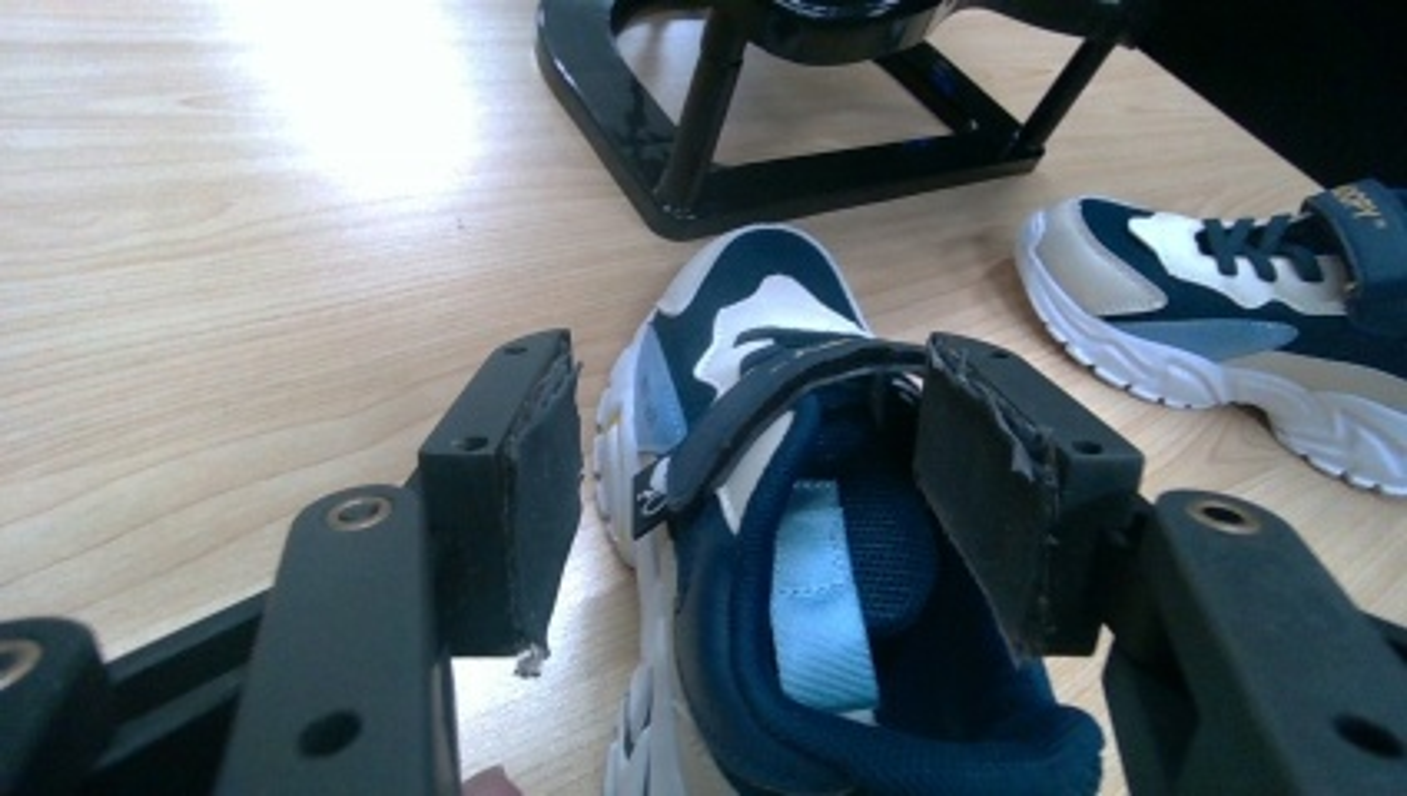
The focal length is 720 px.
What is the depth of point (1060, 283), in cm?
31.6
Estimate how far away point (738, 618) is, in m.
0.116
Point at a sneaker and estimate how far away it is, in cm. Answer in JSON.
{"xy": [834, 681], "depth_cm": 15.2}
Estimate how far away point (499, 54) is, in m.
0.349
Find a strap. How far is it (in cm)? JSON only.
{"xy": [685, 472], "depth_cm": 15.0}
